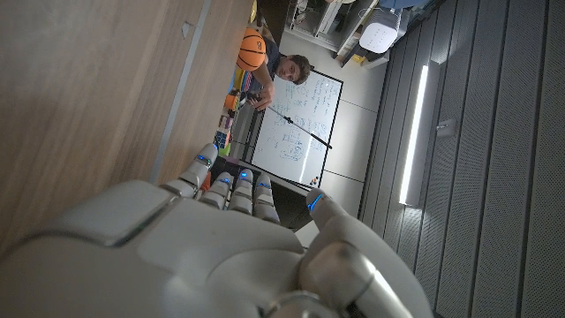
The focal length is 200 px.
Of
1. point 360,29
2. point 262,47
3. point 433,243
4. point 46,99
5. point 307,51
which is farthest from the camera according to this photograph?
point 307,51

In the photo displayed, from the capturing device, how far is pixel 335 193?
2464 mm

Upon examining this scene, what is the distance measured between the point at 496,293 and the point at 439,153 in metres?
0.940

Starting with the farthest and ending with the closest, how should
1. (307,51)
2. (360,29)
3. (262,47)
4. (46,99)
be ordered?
1. (307,51)
2. (360,29)
3. (262,47)
4. (46,99)

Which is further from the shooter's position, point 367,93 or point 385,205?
point 367,93

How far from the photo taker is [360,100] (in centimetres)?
256.5

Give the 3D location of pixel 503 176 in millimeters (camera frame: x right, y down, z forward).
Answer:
(1362, 70, 1184)

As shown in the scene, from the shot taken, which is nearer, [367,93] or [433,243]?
[433,243]

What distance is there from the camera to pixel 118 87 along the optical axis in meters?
0.148

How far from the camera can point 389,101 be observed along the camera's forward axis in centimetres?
244.9

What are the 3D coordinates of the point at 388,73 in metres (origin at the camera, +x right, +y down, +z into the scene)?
(1.473, -1.110, 2.612)

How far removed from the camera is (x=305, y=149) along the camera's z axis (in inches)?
84.54

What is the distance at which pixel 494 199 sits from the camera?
1.198m

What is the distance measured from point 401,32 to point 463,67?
67.9 cm

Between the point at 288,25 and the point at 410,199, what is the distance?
81.82 inches

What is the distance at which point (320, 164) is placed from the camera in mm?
2184

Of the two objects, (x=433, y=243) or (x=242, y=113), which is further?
(x=242, y=113)

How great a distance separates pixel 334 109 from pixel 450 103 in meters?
1.000

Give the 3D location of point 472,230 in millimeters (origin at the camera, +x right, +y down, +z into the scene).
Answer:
(1258, 398, 1267)

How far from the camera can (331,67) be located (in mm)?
2498

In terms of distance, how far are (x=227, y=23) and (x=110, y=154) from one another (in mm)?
322

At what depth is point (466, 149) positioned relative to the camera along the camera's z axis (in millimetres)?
1434

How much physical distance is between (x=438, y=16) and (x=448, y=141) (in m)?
1.358
